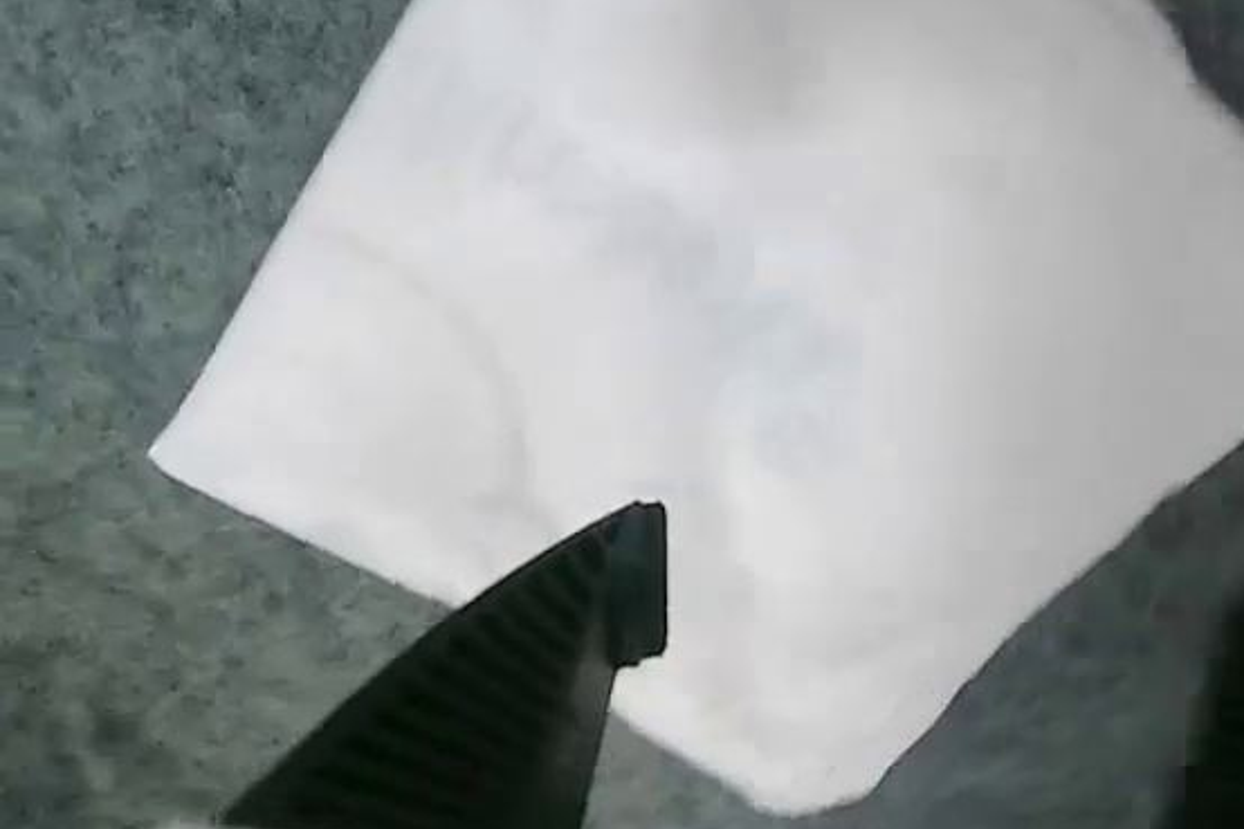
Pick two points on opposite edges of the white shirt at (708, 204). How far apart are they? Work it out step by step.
True span ≈ 17.4 cm
Edges: (399, 29), (1194, 480)
Span in pixels = √((1194 - 399)² + (480 - 29)²) = 914 px
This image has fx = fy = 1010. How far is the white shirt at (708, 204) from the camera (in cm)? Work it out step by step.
Distance from the camera = focal length · true span / span in pixels = 1010 · 17.4 / 914 = 19.2 cm
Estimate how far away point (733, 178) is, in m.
0.18
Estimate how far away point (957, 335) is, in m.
0.19
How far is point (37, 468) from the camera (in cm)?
21.7
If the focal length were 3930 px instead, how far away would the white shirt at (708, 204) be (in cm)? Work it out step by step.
Distance from the camera = focal length · true span / span in pixels = 3930 · 17.4 / 914 = 74.8 cm
